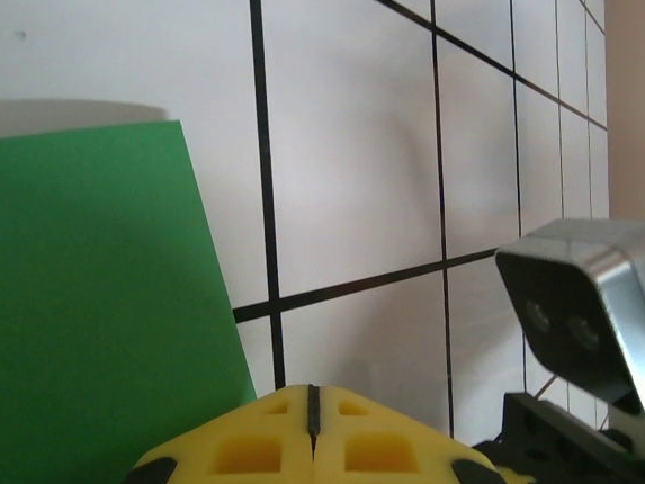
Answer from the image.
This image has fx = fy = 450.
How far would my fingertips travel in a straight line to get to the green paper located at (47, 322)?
5.4 cm

